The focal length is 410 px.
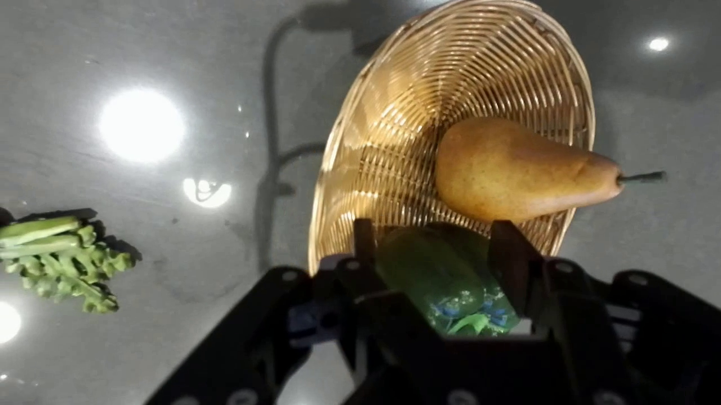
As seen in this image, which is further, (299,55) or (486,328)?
(299,55)

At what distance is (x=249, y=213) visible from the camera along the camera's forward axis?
274 mm

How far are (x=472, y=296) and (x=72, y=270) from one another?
0.233m

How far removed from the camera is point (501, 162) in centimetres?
23.6

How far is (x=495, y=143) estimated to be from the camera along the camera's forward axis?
238 millimetres

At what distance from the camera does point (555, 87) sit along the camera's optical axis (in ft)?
0.831

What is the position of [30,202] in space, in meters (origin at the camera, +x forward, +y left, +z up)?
(0.246, 0.197, 0.000)

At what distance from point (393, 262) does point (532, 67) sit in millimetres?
148

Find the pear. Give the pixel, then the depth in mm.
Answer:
(512, 171), 235 mm

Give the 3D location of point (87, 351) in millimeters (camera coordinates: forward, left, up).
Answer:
(278, 184, -100)

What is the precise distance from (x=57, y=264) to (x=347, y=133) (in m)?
0.190

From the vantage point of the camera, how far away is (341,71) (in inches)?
10.32

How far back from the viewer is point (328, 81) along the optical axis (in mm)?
262

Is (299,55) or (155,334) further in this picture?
(155,334)

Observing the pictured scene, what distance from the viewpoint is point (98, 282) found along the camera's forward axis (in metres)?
0.266

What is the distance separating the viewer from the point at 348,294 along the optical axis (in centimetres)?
11.1

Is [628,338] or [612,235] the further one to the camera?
[612,235]

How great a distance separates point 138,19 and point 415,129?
0.579 feet
